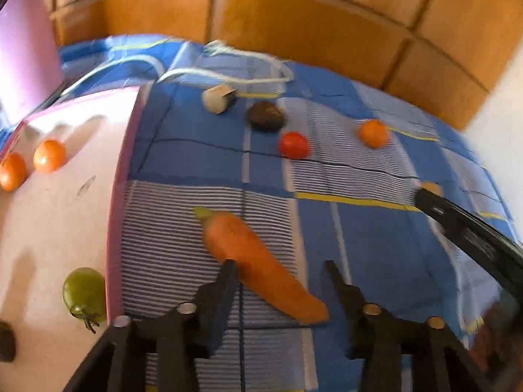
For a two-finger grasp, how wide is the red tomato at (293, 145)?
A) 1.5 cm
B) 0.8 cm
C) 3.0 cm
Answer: C
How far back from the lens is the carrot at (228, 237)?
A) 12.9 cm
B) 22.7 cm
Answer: A
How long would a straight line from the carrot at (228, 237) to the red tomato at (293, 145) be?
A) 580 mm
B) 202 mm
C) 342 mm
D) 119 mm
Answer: D
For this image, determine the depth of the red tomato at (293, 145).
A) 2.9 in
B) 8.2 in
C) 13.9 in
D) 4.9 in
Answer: B
